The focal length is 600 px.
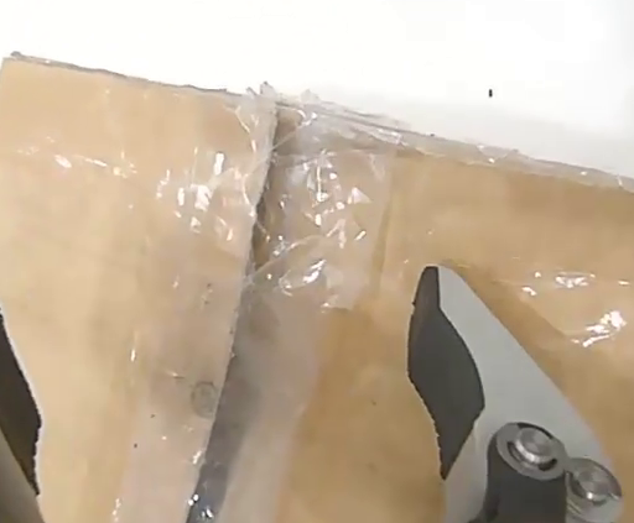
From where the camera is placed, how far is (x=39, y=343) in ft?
0.569

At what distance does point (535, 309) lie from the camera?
0.393ft

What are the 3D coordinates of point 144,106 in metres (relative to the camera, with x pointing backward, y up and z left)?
(-0.161, 0.043, 0.048)

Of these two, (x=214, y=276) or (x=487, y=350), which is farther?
(x=214, y=276)

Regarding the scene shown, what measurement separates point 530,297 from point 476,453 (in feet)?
0.129

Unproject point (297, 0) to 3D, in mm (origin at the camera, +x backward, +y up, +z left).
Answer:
(-329, 144, 10)

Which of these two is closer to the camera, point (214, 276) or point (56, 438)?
point (214, 276)

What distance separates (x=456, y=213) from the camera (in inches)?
5.06

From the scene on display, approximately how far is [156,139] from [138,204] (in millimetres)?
19

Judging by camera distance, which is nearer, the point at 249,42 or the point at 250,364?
the point at 250,364

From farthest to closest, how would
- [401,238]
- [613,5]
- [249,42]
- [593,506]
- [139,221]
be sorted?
[249,42] → [613,5] → [139,221] → [401,238] → [593,506]

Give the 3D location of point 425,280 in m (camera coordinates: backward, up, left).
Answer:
(-0.125, -0.004, -0.022)

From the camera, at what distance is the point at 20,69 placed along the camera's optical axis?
18.6 cm

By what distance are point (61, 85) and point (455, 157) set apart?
0.122m

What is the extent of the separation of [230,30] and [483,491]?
31.7 centimetres

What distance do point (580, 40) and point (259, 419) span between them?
22.6 cm

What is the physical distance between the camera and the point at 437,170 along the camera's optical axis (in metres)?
0.132

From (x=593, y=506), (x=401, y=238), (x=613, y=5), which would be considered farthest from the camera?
(x=613, y=5)

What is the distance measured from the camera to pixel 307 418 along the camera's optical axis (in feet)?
0.453

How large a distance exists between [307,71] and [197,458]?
23.6cm

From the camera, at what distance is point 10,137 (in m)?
0.186

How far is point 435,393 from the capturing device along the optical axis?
0.375 feet

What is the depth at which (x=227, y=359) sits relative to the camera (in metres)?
0.144
